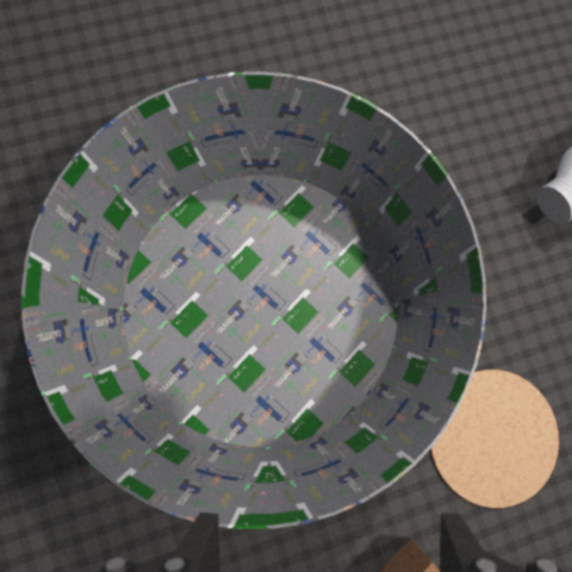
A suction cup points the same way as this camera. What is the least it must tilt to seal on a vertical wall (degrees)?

81

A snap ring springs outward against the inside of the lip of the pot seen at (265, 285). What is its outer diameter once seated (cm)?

23.2

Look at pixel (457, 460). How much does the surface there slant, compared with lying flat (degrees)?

0

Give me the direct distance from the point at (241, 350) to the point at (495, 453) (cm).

18.8

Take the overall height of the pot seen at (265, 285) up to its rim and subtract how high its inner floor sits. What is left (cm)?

9.2

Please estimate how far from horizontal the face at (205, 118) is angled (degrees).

77

